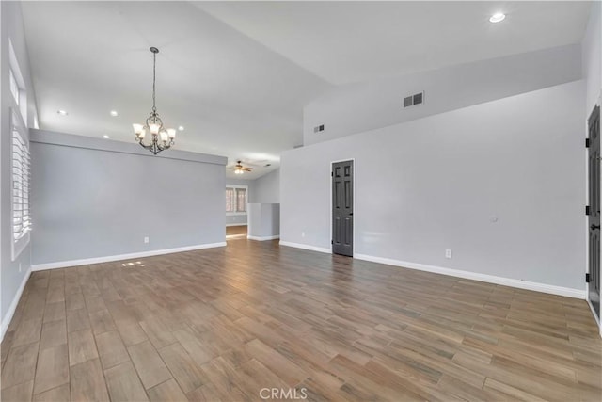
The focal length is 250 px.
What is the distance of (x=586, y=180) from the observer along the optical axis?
2979 millimetres

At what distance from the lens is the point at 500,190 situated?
11.6 ft

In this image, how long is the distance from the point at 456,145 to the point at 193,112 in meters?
6.05

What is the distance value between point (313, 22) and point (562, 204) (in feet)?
12.6

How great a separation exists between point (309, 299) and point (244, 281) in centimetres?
121

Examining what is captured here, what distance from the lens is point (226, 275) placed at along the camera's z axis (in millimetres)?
4066

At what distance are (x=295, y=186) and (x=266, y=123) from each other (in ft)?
7.81

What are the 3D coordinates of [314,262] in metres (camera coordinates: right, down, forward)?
(0.27, 1.21, 4.97)

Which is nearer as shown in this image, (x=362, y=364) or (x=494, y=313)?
(x=362, y=364)

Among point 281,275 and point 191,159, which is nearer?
point 281,275

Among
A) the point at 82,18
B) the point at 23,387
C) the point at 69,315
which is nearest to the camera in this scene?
the point at 23,387

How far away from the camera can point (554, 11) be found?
267 cm

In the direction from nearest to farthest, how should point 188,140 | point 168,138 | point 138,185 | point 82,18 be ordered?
1. point 82,18
2. point 168,138
3. point 138,185
4. point 188,140

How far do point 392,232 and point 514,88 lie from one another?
2890mm

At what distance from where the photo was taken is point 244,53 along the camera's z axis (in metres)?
4.22

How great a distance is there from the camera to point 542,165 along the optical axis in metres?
3.24

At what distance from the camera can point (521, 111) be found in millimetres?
3379

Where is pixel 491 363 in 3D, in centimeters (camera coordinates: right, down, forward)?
(137, 117, 181)

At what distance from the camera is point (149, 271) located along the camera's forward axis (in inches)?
168

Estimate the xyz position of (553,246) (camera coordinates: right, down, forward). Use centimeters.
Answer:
(318, 57, 317)

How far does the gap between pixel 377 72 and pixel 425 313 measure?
4086 millimetres

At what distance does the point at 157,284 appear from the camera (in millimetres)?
3586

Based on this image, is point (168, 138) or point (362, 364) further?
point (168, 138)
